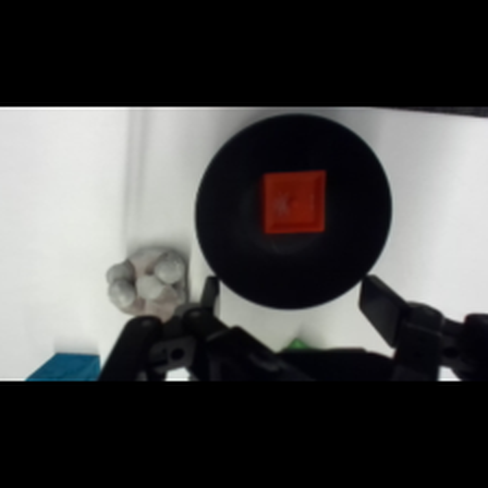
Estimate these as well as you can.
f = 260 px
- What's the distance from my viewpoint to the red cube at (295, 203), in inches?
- 10.2in
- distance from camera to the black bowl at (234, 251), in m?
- 0.279m
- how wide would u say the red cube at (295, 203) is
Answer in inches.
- 2.3in
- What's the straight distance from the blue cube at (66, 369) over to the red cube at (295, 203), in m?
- 0.317m
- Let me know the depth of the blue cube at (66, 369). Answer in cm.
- 30.3cm
